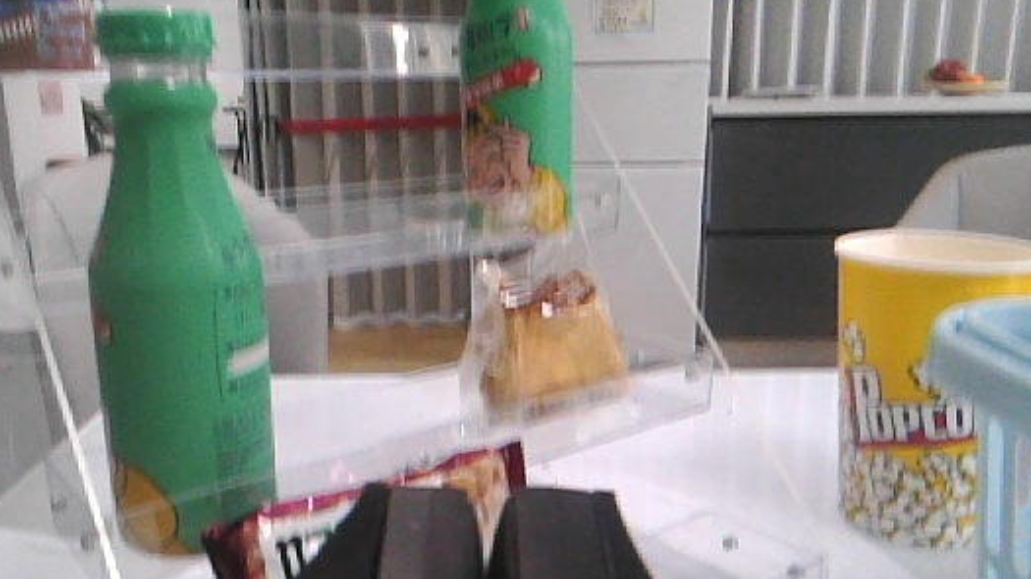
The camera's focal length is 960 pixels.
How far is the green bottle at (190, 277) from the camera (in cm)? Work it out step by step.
True size ~ 6.2 cm
Edge pixels: (91, 287), (261, 271)
Apparent size = sqrt((261 - 91)**2 + (287 - 271)**2) = 171 px
Depth = focal length * true size / apparent size = 960 * 6.2 / 171 = 34.8 cm
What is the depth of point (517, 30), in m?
0.527
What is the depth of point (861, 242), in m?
0.616
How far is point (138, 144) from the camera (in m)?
0.354
